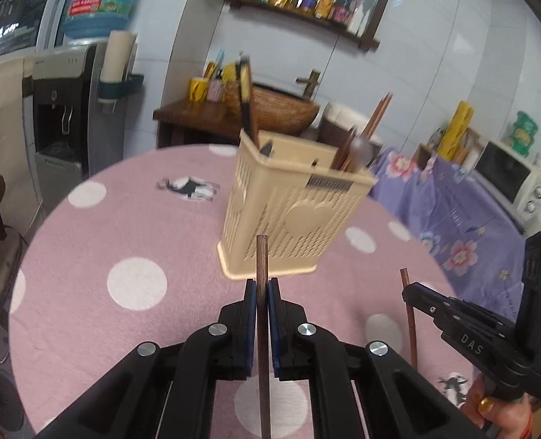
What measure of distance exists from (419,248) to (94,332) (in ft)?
2.106

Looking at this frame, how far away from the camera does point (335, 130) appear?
702 millimetres

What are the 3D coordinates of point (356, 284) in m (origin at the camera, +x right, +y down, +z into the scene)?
(0.131, 0.097, 0.323)

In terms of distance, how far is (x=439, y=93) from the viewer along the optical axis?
91.5cm

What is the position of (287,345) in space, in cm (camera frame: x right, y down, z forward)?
(0.6, 4.1, 6.8)

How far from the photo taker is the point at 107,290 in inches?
7.50

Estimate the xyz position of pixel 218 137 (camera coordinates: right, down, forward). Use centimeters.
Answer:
(-19.0, -30.5, 79.6)

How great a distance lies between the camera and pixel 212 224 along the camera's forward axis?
1.068ft

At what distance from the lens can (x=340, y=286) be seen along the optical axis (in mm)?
310

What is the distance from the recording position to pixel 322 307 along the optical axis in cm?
27.1

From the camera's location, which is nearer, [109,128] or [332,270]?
[332,270]

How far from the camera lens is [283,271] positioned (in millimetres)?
292

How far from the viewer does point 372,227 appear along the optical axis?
1.565ft

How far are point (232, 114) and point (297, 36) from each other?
573 millimetres

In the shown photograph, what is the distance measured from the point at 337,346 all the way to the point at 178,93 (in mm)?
1033

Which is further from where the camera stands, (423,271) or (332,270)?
(423,271)

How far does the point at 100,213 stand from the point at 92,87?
536 millimetres

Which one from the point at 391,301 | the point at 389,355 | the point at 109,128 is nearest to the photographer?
the point at 389,355

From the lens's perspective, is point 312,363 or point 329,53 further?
point 329,53

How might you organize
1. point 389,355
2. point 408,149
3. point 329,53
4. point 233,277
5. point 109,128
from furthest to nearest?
point 408,149 → point 329,53 → point 109,128 → point 233,277 → point 389,355

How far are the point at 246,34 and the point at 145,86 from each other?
56.8 centimetres

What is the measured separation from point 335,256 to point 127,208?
33.2cm

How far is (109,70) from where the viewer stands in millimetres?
446
